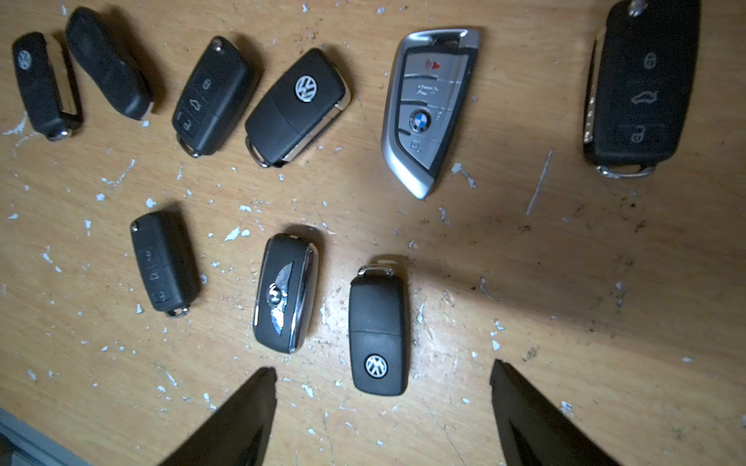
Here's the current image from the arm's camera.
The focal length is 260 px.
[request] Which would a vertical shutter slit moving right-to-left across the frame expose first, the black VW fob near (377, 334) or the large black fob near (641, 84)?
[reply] the large black fob
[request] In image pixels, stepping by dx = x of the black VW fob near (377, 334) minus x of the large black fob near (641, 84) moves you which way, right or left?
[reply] left
